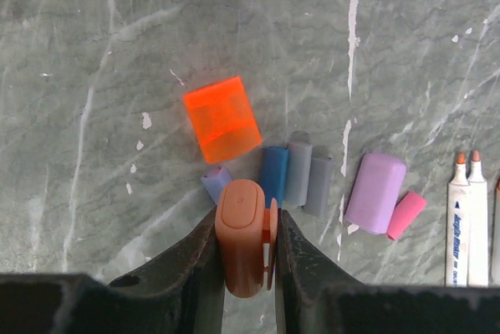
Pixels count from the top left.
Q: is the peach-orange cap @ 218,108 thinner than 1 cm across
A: Nope
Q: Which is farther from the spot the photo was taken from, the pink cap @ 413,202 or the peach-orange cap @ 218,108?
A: The pink cap
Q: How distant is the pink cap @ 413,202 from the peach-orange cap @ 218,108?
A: 13.1 cm
